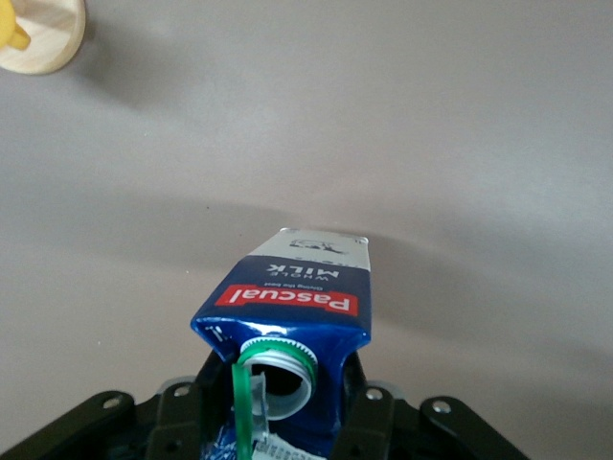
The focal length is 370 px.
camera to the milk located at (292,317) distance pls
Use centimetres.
13.0 cm

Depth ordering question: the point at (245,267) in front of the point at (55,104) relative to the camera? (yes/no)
Yes

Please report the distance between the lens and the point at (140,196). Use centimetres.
42.9 cm

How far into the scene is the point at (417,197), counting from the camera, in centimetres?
41.2 cm

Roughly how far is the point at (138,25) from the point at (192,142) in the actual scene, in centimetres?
13.2 cm

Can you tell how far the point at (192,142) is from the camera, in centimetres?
41.3 cm

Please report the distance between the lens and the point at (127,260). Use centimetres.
44.5 cm

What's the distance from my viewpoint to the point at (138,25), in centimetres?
39.1 cm

